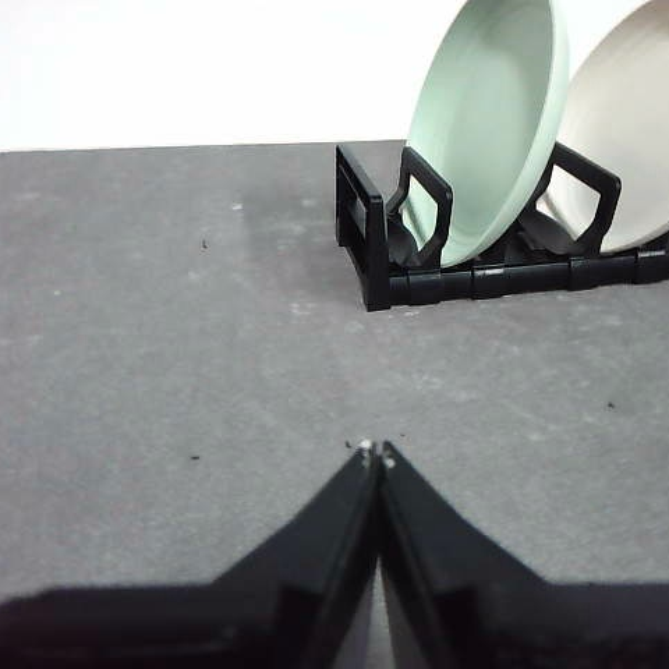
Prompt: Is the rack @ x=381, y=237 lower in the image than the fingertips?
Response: Nope

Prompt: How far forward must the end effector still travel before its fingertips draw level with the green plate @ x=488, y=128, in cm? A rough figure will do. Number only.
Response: 36

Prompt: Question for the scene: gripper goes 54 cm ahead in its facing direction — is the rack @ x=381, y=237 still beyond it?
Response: Nope

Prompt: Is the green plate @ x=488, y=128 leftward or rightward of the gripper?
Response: right

